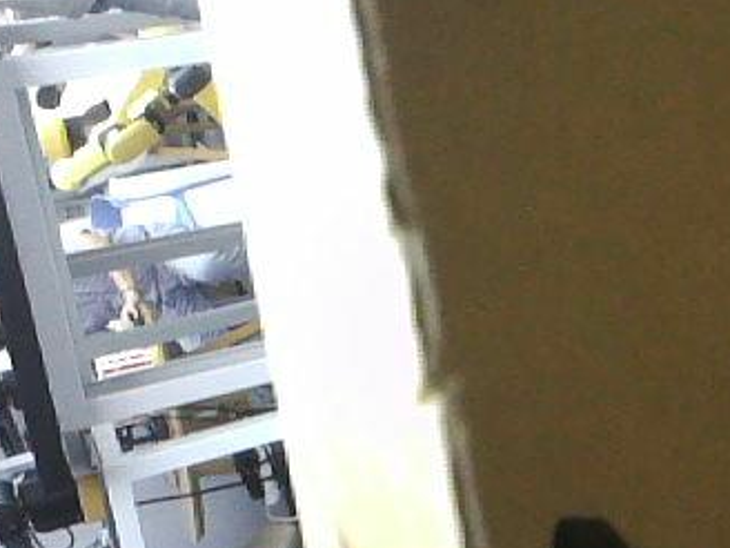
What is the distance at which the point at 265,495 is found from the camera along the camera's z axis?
8.068 ft

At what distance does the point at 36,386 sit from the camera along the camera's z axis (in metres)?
1.749

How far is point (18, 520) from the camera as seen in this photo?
199.4 centimetres

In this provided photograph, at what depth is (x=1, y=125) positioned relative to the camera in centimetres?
167.5

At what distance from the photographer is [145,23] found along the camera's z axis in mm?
2226

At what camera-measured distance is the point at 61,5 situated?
200.5cm

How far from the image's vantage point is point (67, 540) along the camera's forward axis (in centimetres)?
228.9
